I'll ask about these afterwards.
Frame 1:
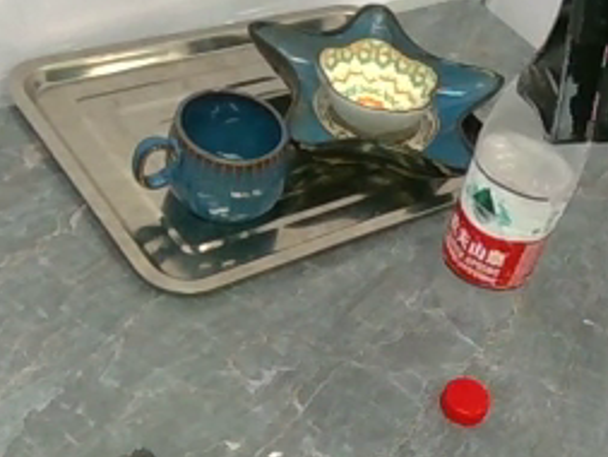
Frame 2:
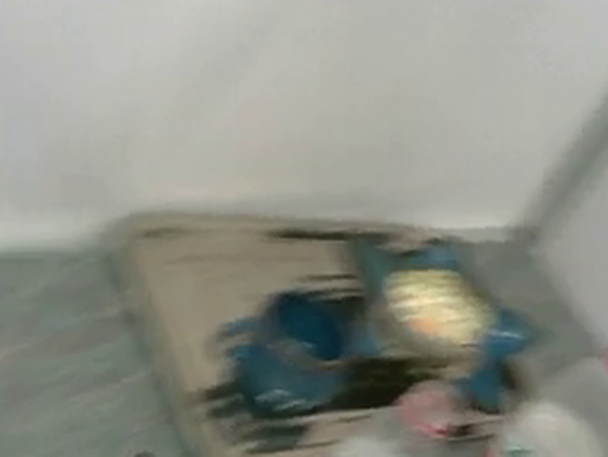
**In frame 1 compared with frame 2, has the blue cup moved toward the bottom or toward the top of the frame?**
toward the top

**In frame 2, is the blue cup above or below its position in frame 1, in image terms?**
below

